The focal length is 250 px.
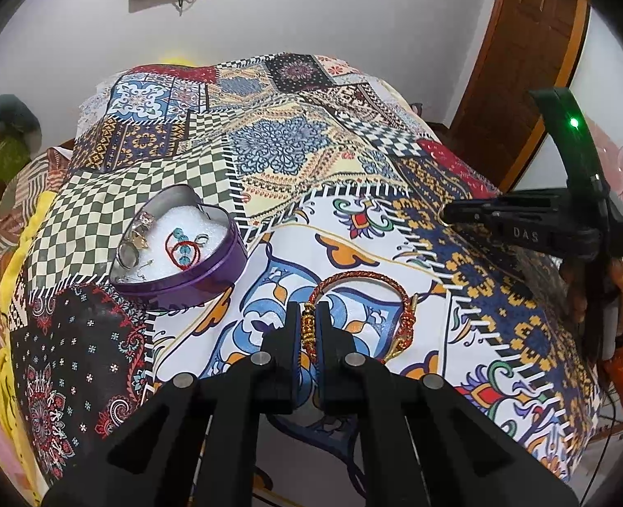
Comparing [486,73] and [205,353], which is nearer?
[205,353]

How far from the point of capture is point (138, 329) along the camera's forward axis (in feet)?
0.47

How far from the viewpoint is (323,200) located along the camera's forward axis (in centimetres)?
18.6

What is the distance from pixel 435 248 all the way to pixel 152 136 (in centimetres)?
42.2

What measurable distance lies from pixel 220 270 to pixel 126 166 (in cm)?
26.7

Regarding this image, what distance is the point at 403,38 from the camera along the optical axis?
107.6 centimetres

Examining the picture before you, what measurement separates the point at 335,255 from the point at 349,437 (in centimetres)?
10.3

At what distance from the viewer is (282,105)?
0.34 m

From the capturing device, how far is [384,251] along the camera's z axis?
16.0 centimetres

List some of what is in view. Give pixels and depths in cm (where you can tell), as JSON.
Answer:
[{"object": "brown wooden door", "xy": [526, 72]}, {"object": "red-and-gold braided bracelet", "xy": [366, 278]}, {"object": "patchwork bedspread", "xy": [289, 145], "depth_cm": 26.9}, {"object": "purple heart-shaped tin", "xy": [211, 278], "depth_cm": 14.7}]

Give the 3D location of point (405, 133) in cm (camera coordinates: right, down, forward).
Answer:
(15.5, -19.7, 36.3)

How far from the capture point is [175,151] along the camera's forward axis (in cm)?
30.2

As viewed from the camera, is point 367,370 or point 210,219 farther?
point 210,219

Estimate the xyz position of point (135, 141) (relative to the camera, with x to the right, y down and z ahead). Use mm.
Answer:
(-281, -178, 301)

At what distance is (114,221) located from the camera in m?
0.19

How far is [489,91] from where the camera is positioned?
3.937 feet

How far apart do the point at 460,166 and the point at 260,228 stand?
0.28 metres

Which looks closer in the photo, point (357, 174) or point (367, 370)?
point (367, 370)
